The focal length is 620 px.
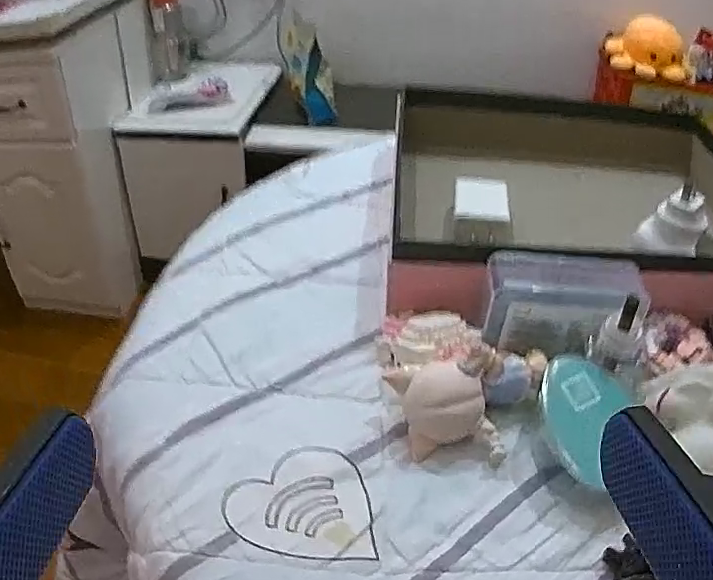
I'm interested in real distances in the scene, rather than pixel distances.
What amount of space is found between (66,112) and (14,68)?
0.139 meters

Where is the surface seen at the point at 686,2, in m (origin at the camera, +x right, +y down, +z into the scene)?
(0.818, -0.682, 1.229)

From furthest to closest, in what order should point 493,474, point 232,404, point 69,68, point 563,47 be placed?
point 563,47
point 69,68
point 232,404
point 493,474

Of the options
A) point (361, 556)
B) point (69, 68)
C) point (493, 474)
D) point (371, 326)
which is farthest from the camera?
point (69, 68)

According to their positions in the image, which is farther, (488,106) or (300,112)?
(300,112)

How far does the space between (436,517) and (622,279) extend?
15.6 centimetres

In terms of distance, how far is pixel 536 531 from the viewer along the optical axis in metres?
0.250

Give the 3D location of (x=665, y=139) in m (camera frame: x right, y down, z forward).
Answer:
(0.284, -0.132, 0.501)

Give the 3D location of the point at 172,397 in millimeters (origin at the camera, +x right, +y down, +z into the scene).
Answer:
(-95, 57, 307)

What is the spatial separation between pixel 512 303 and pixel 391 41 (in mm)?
1253

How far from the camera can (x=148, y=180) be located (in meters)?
1.286

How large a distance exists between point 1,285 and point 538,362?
1556mm

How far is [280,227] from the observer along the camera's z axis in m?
0.430

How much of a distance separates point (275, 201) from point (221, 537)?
273 mm

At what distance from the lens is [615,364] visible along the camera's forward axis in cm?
29.3

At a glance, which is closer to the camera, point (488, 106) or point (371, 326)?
point (371, 326)

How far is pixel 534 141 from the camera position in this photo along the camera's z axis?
1.697ft

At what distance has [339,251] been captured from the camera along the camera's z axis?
410mm

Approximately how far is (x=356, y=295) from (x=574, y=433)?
16.4 cm

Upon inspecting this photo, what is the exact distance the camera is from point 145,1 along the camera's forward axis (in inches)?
49.35

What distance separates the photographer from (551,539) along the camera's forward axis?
246 mm

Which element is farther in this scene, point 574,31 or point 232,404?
point 574,31

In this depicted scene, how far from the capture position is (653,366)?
1.013 feet
